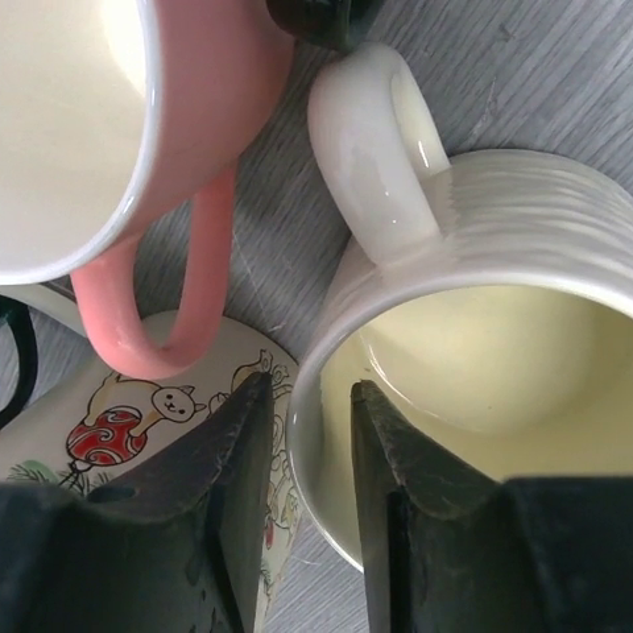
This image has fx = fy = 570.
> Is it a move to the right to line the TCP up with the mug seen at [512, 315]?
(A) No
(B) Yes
(B)
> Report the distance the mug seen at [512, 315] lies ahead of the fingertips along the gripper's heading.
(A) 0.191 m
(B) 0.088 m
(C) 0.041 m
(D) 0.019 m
(C)
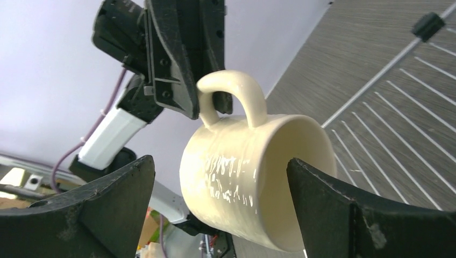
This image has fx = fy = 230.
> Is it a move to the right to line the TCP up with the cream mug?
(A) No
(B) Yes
(B)
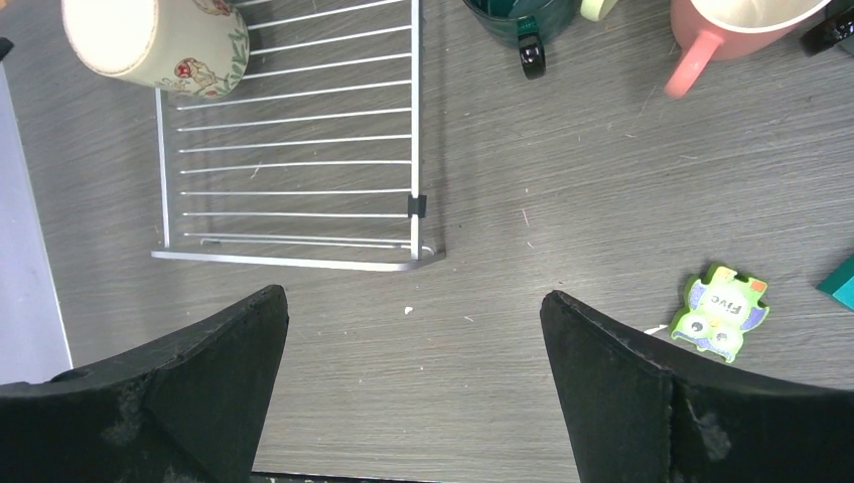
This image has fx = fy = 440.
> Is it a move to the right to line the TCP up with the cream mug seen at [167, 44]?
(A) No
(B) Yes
(A)
